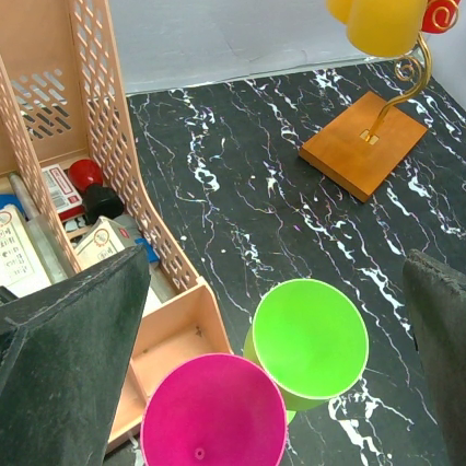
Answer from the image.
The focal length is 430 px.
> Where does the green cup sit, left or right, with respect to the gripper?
right
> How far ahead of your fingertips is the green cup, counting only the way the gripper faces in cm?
5.7
